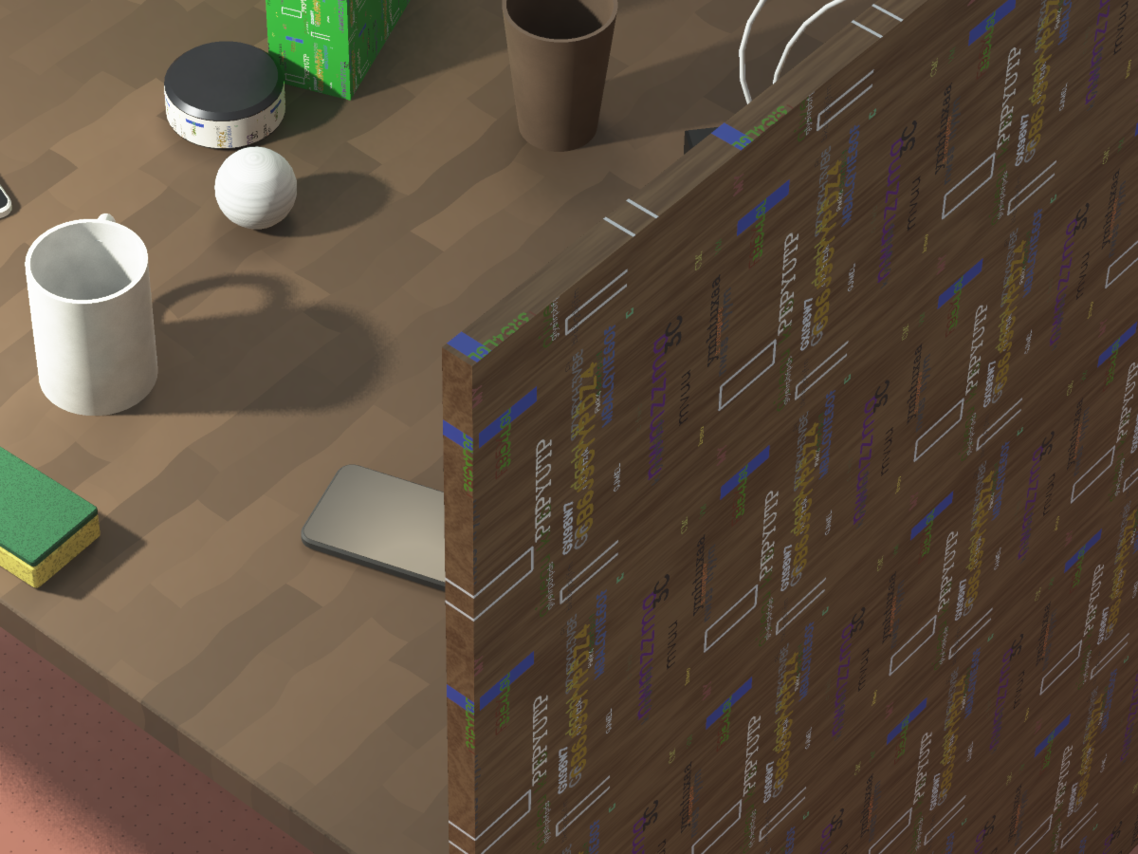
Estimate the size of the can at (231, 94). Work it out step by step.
Real size ≈ 8.4 cm
Edges: (165, 98), (284, 92)
Apparent size = sqrt((284 - 165)^2 + (98 - 92)^2) = 119 px
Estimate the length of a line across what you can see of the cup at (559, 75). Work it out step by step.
Real size ≈ 6.5 cm
Edges: (512, 75), (605, 75)
Apparent size = 605 - 512 = 93 px
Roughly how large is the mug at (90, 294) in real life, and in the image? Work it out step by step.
Real size ≈ 12.9 cm
Edges: (81, 220), (105, 414)
Apparent size = sqrt((105 - 81)^2 + (414 - 220)^2) = 195 px
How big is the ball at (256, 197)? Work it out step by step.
Real size ≈ 5.6 cm
Edges: (256, 147), (256, 229)
Apparent size = 229 - 147 = 82 px
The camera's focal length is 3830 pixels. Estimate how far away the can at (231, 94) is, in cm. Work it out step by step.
Depth = focal length * real size / apparent size = 3830 * 8.4 / 119 = 270.4 cm
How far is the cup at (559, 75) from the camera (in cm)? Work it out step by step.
Depth = focal length * real size / apparent size = 3830 * 6.5 / 93 = 267.7 cm
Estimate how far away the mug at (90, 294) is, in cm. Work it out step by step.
Depth = focal length * real size / apparent size = 3830 * 12.9 / 195 = 253.4 cm
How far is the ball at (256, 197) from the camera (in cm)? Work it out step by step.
Depth = focal length * real size / apparent size = 3830 * 5.6 / 82 = 261.6 cm
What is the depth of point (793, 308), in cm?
213.3
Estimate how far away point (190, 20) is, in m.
2.81
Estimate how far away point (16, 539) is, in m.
2.42
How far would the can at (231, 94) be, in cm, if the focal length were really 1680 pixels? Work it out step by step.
Depth = focal length * real size / apparent size = 1680 * 8.4 / 119 = 118.6 cm
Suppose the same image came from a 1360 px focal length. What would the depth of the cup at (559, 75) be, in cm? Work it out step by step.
Depth = focal length * real size / apparent size = 1360 * 6.5 / 93 = 95.1 cm
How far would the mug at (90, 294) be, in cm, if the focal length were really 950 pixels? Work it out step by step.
Depth = focal length * real size / apparent size = 950 * 12.9 / 195 = 62.8 cm
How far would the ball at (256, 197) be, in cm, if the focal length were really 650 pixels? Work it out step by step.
Depth = focal length * real size / apparent size = 650 * 5.6 / 82 = 44.4 cm
